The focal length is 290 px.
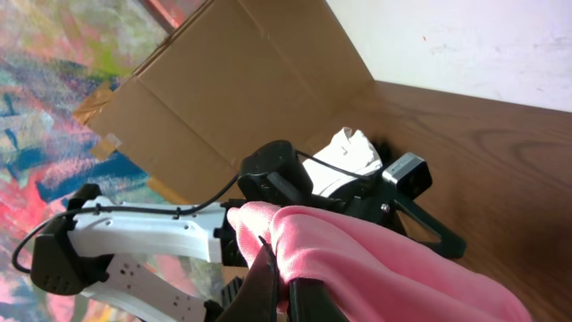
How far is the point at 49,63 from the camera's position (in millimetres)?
849

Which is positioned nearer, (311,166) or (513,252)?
(513,252)

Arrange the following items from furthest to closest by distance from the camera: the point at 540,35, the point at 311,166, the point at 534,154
the point at 311,166, the point at 534,154, the point at 540,35

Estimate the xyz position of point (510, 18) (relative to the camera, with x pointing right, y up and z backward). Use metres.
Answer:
(0.380, 0.236, -0.480)

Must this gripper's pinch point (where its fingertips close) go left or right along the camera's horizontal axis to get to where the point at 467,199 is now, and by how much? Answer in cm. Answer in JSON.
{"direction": "right", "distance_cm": 33.6}

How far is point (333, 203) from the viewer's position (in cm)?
31.3

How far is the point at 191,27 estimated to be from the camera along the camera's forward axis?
2.830ft

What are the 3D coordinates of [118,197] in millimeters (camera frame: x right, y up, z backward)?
(-584, -133, -1021)

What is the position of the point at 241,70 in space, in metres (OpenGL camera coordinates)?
(-0.135, 0.290, -0.941)

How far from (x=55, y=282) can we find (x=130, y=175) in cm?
71.9

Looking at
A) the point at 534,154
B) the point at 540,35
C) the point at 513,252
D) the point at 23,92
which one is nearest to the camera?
the point at 513,252

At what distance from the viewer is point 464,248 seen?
0.207m

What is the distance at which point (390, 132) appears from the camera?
31.34 inches

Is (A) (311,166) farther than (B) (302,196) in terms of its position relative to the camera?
Yes

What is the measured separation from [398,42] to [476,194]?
465 mm

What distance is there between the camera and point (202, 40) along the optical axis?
88.2 cm

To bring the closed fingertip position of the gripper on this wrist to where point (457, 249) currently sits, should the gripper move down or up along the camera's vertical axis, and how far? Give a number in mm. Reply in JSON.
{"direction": "down", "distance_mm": 29}

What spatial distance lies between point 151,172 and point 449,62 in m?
0.931

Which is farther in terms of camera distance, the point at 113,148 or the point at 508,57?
the point at 113,148

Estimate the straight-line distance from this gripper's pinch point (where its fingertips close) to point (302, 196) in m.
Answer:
0.217

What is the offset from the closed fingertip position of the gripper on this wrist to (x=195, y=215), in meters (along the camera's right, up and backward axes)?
(-0.107, -0.032, -0.257)

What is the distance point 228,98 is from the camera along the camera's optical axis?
963 millimetres

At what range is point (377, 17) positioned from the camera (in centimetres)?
77.9

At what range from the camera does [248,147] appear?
1038 mm

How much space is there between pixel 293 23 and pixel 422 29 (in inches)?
16.26

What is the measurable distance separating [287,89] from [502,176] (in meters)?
0.675

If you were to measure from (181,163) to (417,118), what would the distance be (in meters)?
0.752
